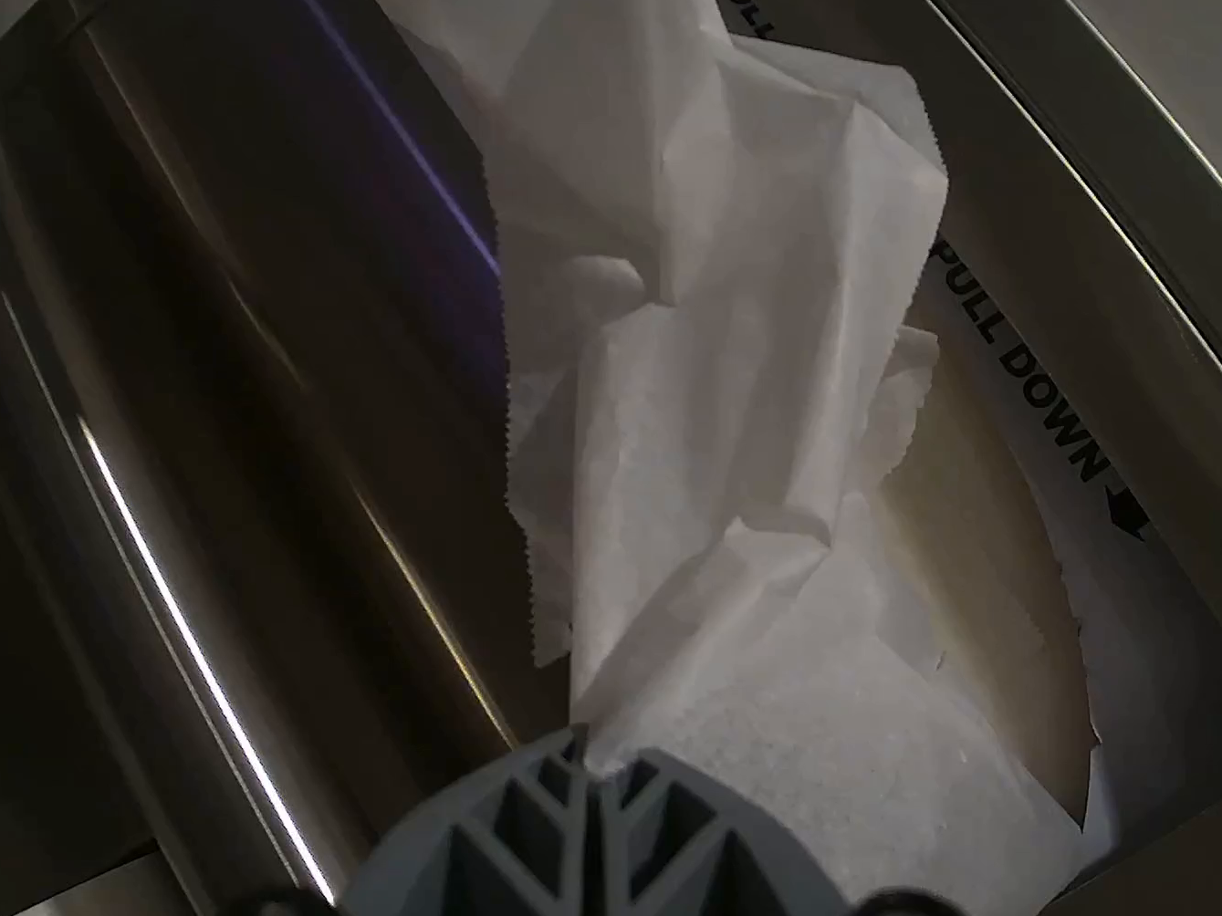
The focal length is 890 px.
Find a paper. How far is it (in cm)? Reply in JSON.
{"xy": [716, 204], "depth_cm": 14.1}
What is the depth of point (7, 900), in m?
0.251
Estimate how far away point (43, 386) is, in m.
0.182
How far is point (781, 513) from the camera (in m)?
0.125
